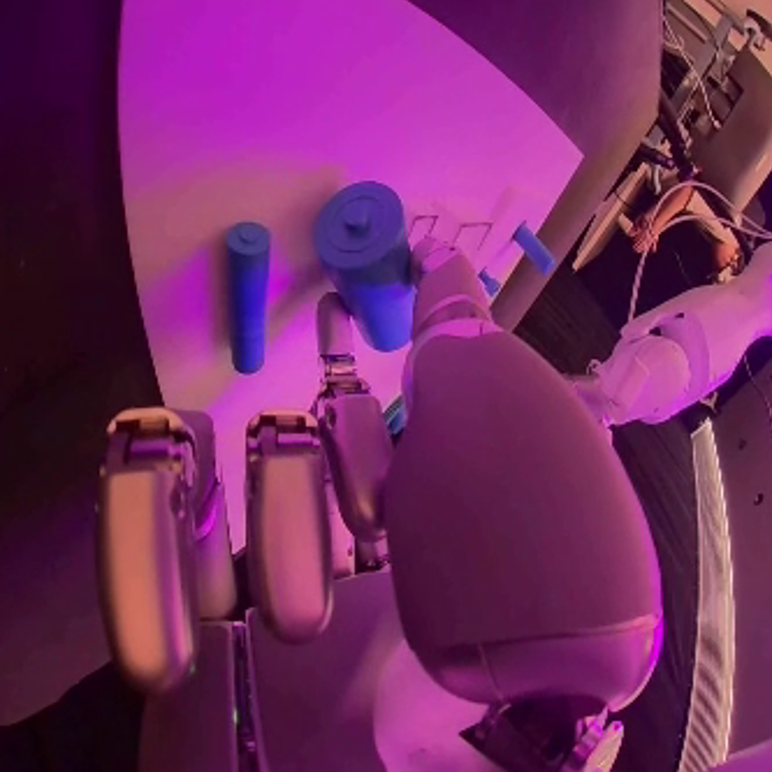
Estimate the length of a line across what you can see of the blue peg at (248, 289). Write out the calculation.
Physical span ≈ 4.9 cm
Edge pixels: (248, 223), (248, 374)
Span in the image = 374 − 223 = 151 px
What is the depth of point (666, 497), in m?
1.459
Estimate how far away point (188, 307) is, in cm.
9.3
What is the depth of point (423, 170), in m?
0.136
